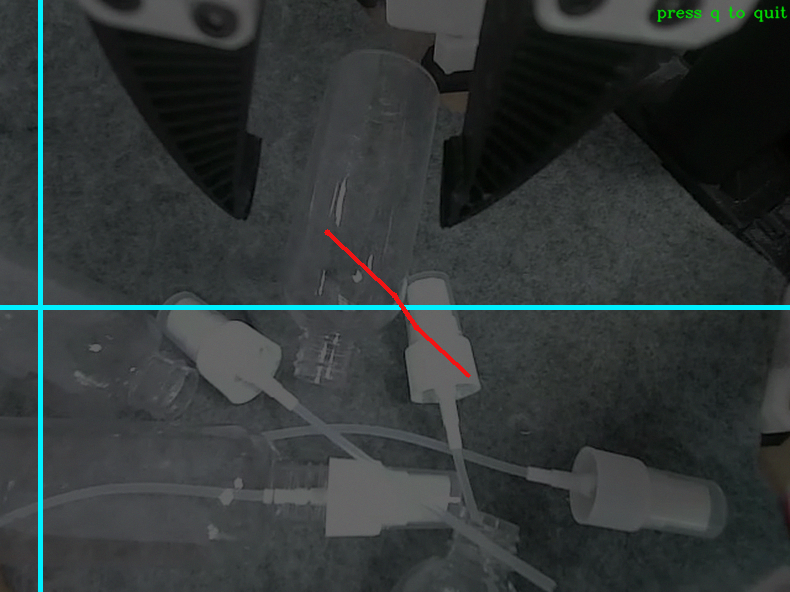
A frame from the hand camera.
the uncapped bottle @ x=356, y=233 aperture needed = 5 cm
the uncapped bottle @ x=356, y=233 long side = 13 cm
